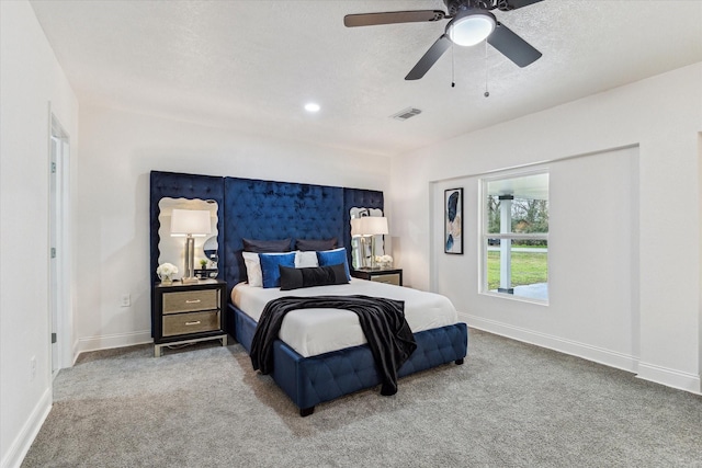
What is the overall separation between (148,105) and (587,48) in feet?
13.5

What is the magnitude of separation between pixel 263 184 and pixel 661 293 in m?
4.34

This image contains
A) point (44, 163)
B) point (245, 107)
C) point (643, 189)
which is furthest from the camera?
point (245, 107)

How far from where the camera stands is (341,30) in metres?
2.37

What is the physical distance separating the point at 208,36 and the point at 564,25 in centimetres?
242

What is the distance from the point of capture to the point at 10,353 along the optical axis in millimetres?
1830

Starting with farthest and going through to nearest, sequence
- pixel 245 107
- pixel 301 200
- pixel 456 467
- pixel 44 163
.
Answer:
pixel 301 200, pixel 245 107, pixel 44 163, pixel 456 467

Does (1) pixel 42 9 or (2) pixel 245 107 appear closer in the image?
(1) pixel 42 9

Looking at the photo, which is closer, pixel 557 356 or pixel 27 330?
pixel 27 330

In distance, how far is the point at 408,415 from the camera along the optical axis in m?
2.40

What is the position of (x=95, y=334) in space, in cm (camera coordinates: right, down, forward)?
(-276, 109, 376)

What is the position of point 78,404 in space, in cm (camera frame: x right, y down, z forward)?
(-200, 126, 255)

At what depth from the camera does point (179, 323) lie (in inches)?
144

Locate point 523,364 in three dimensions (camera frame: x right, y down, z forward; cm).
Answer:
(167, 126, 335)

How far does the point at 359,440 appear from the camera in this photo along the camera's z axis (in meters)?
2.12

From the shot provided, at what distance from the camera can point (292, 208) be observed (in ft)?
15.9

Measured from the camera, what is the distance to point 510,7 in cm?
184

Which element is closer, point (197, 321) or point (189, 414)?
point (189, 414)

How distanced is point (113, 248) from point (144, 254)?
1.00 ft

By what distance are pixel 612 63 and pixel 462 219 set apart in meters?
2.49

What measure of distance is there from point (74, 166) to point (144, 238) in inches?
38.8

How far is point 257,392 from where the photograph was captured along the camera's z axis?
2.74 m

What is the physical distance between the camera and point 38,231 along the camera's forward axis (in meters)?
2.31
